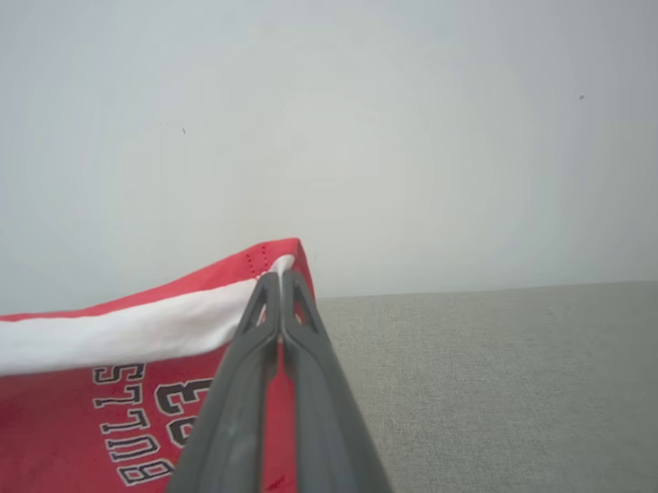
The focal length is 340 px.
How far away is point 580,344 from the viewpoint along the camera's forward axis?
0.318m

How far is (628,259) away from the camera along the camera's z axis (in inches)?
22.42

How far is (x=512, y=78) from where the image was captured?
0.519 metres

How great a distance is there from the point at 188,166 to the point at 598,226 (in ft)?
2.270

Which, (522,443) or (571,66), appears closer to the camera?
(522,443)

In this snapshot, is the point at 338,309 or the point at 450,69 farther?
the point at 450,69

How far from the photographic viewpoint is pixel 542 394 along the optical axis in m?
0.263

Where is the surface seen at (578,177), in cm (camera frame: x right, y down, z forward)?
(37.5, -10.3, 54.6)

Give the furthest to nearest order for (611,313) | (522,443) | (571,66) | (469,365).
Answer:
1. (571,66)
2. (611,313)
3. (469,365)
4. (522,443)

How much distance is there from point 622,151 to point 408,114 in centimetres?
31.4

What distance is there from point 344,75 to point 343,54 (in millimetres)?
29

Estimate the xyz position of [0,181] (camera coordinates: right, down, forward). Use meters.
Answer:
(-0.728, -0.150, 0.664)

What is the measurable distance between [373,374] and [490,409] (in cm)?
9.3

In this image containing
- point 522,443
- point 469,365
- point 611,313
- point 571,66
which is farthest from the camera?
point 571,66

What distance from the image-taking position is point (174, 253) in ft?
2.173

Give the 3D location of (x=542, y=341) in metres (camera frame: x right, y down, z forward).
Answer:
(0.200, 0.089, 0.327)

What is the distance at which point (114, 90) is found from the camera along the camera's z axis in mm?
581

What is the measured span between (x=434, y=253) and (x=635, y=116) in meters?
0.332

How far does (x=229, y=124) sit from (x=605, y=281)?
67.9 centimetres

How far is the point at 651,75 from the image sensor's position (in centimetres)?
49.6

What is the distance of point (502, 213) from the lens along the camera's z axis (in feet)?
1.883

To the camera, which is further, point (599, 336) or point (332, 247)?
point (332, 247)

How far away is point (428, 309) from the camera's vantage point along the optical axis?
1.326ft
